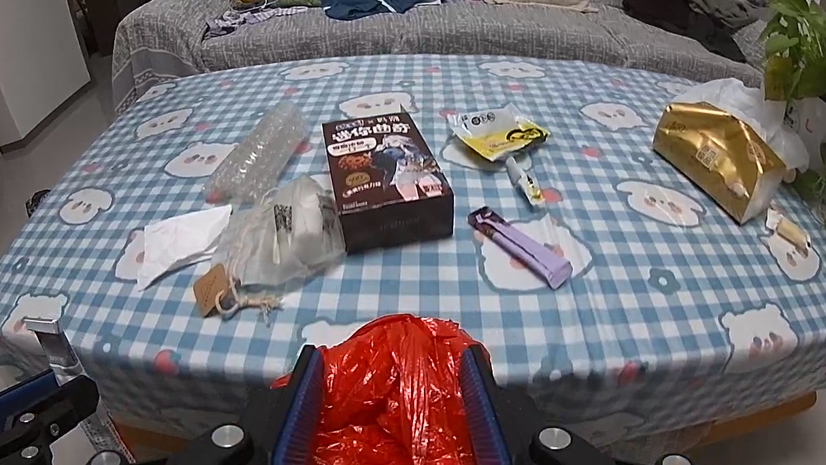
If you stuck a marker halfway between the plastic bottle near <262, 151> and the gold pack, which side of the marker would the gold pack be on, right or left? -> Right.
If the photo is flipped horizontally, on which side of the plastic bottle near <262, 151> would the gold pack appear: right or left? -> Left.
